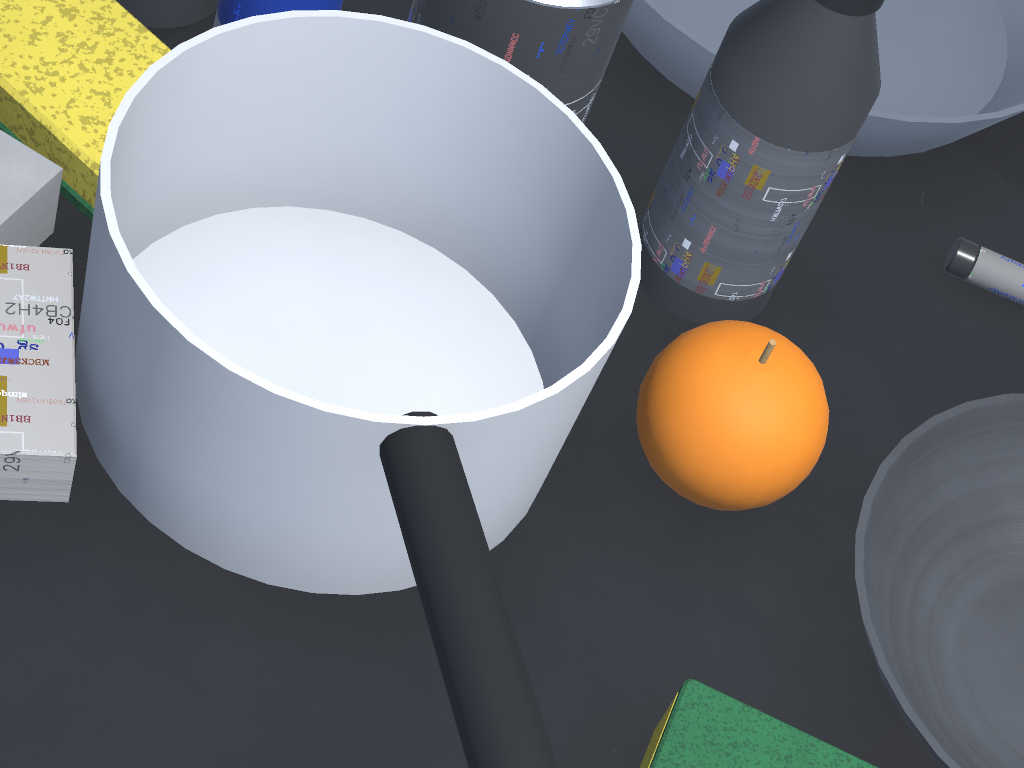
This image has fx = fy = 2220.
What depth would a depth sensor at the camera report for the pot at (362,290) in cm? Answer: The estimated depth of the pot at (362,290) from the camera is 78.1 centimeters.
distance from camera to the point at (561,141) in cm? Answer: The camera is separated from the point at (561,141) by 73.6 centimeters.
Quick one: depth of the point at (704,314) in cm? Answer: The camera sees the point at (704,314) at a depth of 81.6 centimeters.
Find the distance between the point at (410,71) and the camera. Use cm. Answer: Looking through the camera, the point at (410,71) is about 75.0 centimeters away.
